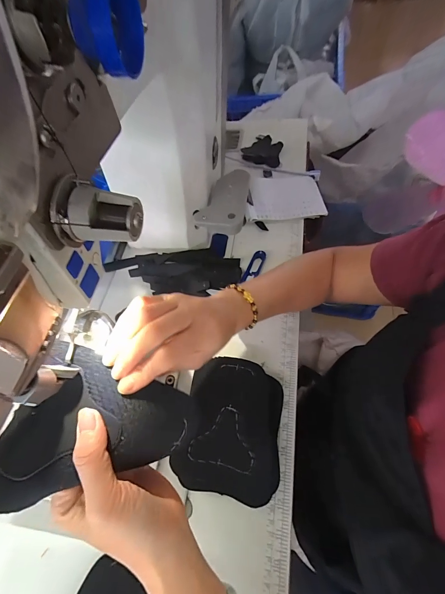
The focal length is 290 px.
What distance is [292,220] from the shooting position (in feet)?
1.659

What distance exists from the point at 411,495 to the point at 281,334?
0.767 feet

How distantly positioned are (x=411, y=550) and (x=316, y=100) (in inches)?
36.42

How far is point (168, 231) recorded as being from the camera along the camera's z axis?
448 millimetres

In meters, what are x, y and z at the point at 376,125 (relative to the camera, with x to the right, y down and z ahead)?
(0.300, -0.333, 0.569)

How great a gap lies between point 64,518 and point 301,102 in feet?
3.393

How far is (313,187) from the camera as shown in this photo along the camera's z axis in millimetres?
534

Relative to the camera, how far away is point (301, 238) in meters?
0.491

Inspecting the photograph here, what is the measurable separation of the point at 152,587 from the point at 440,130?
623 mm

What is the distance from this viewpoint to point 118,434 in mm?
203

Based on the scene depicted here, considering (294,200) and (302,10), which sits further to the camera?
(302,10)

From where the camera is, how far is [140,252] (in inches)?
19.40

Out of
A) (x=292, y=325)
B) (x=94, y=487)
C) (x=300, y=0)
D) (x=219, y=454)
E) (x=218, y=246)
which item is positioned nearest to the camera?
(x=94, y=487)

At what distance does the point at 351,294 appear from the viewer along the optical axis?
1.213 ft

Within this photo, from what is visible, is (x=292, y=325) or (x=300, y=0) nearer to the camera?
(x=292, y=325)

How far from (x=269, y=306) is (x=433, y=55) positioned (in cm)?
43.6

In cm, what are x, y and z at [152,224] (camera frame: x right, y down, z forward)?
(-10.6, -11.0, 44.3)

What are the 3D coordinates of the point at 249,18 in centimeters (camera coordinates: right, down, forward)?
(7.9, -82.7, 86.9)

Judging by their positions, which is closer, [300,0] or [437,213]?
[437,213]

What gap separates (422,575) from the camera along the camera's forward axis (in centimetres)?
17.0

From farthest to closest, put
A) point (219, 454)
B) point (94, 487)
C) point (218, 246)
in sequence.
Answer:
1. point (218, 246)
2. point (219, 454)
3. point (94, 487)

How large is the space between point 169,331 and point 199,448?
18.0 cm

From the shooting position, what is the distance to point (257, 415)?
13.30 inches
